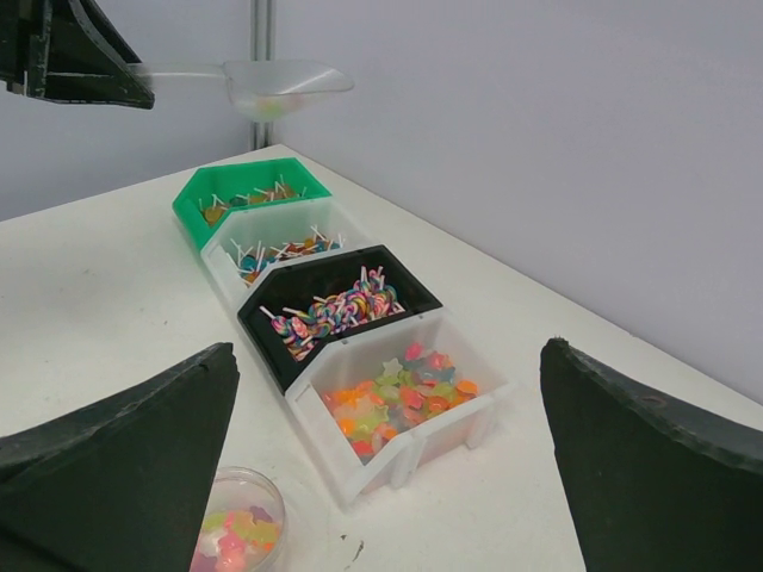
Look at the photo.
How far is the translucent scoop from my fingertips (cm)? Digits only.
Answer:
34.6
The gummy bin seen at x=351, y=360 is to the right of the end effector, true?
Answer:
no
